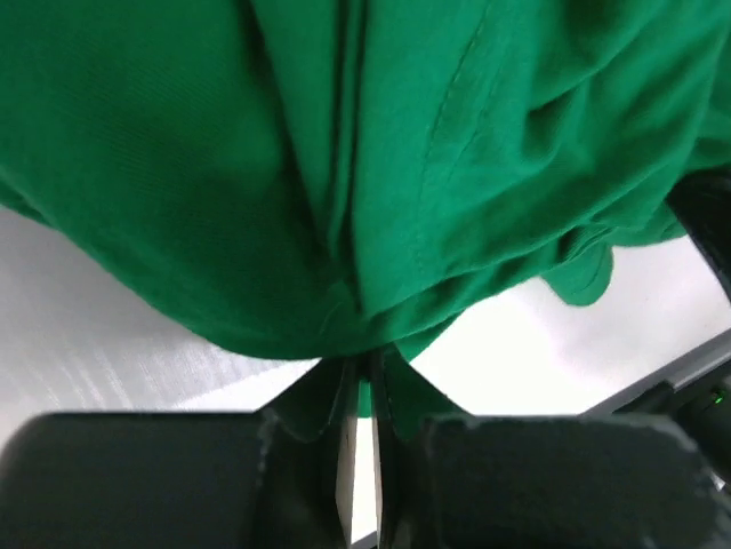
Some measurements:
Depth estimate for the spot at <105, 93>, please. I need it in inches. Just the number.

2.8

From this vantage point, how far off is the spot at <380, 405>? I need it in inches. Just the number.

3.3

Which sits further from the lens, the spot at <134, 373> or the spot at <682, 113>?

spot at <134, 373>

does the spot at <524, 295> sit further than 5 inches away from the lens
Write 1 for yes and 0 for no.

1

Guess how far the spot at <495, 397> is from the lens. I need it in inches. Just the number.

8.9

Measure the spot at <682, 113> to the spot at <495, 397>, straight line. I need it in inches. Just the number.

6.5

Estimate depth: the spot at <222, 220>. I need it in inches. Just the number.

3.5

